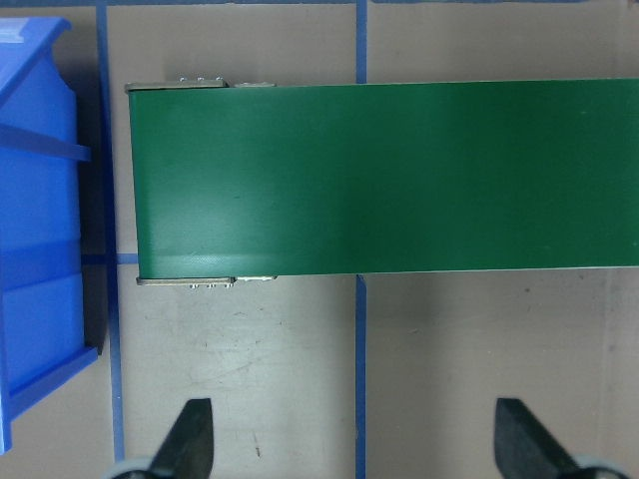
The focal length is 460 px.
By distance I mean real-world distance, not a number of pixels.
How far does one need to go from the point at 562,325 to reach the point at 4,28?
551 mm

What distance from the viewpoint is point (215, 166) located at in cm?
36.5

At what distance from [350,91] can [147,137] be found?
0.535ft

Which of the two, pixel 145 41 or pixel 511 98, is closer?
pixel 511 98

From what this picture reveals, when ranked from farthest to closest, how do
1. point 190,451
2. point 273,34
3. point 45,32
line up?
1. point 273,34
2. point 45,32
3. point 190,451

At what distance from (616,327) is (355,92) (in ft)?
1.112

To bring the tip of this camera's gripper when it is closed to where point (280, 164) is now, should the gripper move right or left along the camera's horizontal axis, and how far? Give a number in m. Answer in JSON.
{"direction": "left", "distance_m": 0.046}

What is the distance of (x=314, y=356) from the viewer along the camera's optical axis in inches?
17.67

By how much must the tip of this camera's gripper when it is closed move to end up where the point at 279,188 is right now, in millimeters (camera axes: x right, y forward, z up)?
(-47, 207, 100)

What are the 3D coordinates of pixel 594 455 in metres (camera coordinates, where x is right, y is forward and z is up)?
(0.271, 0.459, -0.213)

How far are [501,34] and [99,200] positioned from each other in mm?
404

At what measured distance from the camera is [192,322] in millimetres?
446

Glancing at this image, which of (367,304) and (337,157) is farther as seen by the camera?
(367,304)

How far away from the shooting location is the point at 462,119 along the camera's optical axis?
14.33 inches

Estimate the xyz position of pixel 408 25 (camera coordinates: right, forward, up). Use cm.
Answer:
(7.9, 42.4, 19.8)

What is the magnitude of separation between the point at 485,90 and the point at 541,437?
0.304 metres

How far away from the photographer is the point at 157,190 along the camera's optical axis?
36.6 centimetres

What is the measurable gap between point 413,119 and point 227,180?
155 millimetres

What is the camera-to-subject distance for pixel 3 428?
311mm

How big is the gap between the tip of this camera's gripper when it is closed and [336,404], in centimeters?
31.0

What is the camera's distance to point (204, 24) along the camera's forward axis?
42.3 cm

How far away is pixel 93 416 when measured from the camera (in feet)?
1.486

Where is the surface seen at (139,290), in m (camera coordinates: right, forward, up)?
(-0.175, 0.443, -0.047)

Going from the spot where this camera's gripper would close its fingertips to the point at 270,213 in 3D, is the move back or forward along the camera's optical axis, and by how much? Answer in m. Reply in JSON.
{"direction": "forward", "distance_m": 0.208}

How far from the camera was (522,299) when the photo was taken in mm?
445

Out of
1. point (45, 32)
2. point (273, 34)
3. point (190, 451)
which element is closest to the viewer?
point (190, 451)

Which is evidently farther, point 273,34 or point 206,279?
point 273,34
